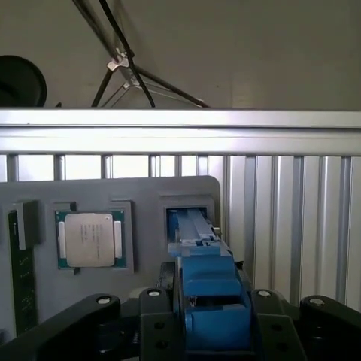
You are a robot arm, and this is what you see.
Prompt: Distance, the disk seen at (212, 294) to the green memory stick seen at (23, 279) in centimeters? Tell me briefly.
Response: From the disk seen at (212, 294) to the green memory stick seen at (23, 279) it is 18.5cm.

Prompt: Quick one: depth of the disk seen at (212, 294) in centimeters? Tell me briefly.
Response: The disk seen at (212, 294) is at a depth of 10.1cm.

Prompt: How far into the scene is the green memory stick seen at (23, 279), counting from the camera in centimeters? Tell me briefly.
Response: In camera coordinates, the green memory stick seen at (23, 279) has a depth of 22.5cm.

